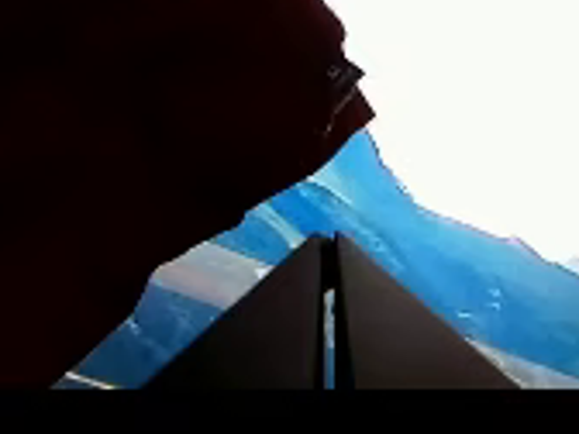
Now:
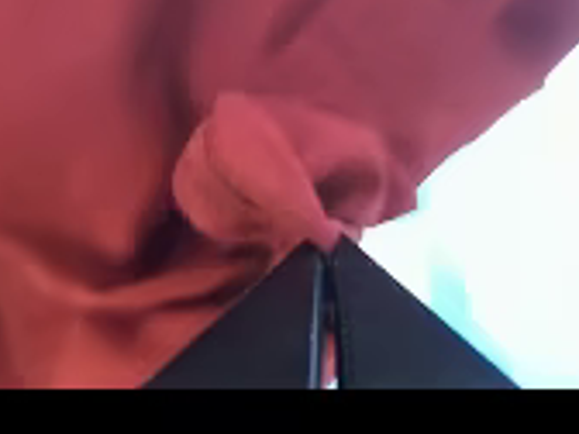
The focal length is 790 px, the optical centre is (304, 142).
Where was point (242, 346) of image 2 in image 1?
on the gripper
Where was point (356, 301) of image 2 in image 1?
on the gripper
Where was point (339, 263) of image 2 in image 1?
on the gripper
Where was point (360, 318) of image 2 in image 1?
on the gripper
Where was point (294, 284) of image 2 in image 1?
on the gripper
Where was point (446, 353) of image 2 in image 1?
on the gripper
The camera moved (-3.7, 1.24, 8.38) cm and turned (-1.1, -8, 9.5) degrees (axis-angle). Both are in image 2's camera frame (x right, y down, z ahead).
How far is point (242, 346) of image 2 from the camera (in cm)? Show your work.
In image 1: it moves with the camera, so can't triangulate
Estimated depth: about 13.4 cm
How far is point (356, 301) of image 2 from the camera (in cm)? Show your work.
In image 1: it moves with the camera, so can't triangulate
Estimated depth: about 15.4 cm
